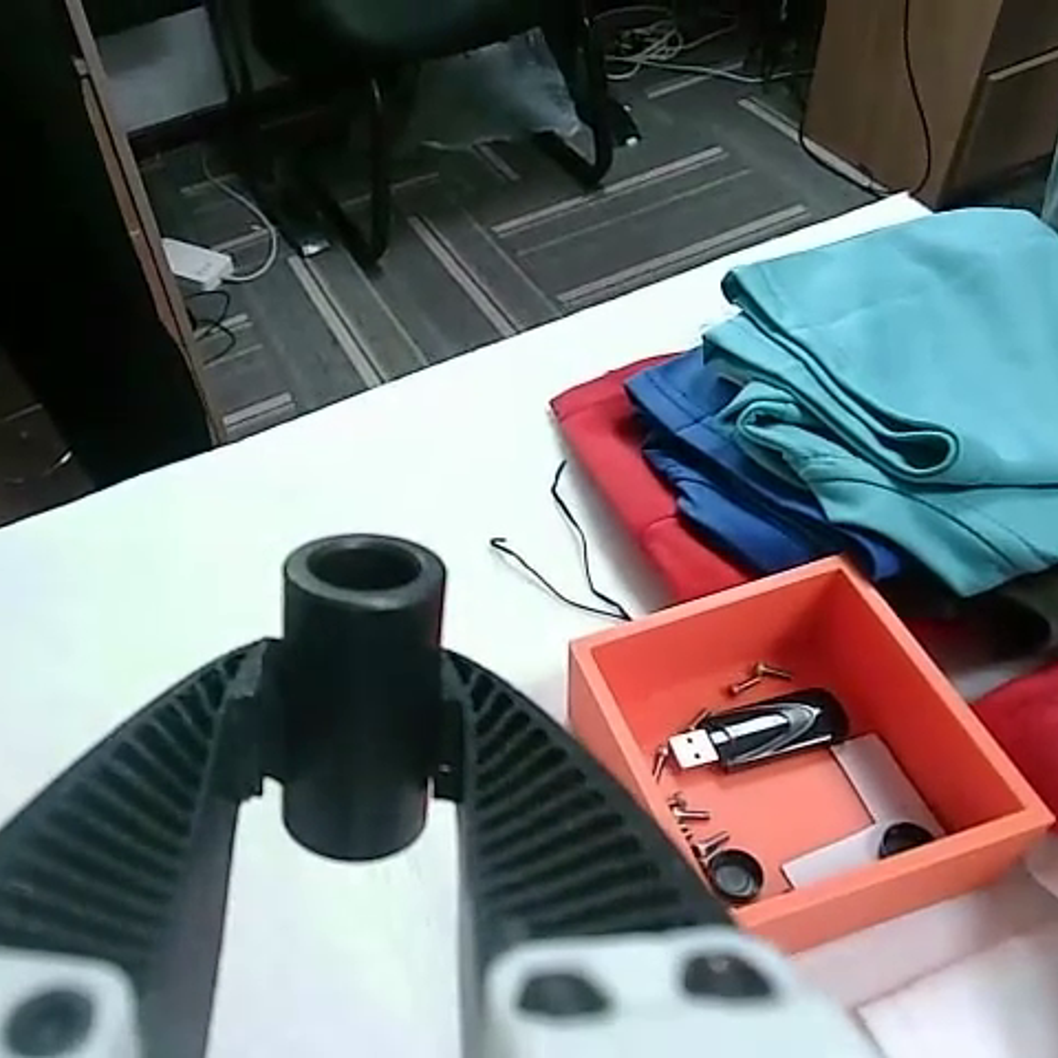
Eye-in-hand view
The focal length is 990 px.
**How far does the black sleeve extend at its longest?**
Around 4.4 centimeters.

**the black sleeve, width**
Around 2.0 centimeters.

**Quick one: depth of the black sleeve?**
Around 12.0 centimeters.

